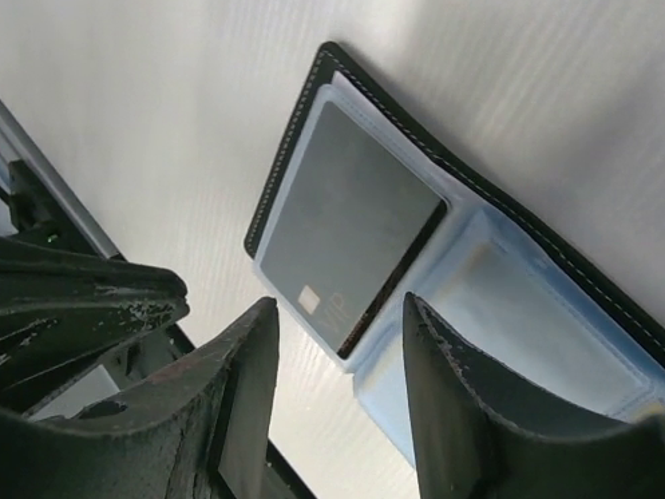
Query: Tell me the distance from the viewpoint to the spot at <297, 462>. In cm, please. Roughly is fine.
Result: 27 cm
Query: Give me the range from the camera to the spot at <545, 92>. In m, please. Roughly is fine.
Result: 0.13 m
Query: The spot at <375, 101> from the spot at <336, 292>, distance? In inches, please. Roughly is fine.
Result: 3 in
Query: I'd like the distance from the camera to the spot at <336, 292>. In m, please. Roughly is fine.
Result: 0.20 m
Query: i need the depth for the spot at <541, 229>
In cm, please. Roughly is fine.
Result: 14 cm
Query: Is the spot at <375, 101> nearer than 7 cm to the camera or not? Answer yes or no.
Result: No
